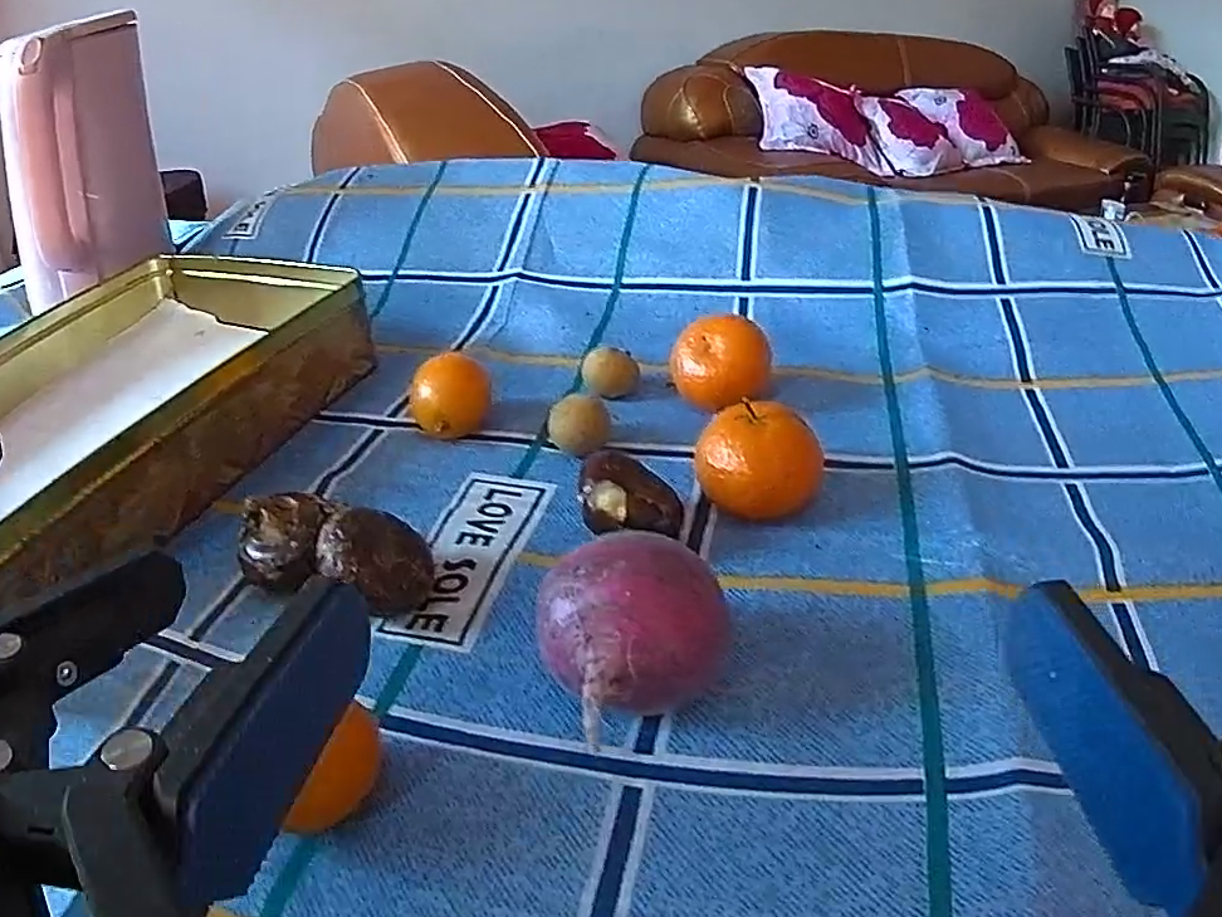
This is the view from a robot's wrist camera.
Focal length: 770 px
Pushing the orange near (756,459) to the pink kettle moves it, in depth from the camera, farther
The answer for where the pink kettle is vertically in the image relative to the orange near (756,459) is up.
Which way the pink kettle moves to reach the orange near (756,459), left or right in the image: right.
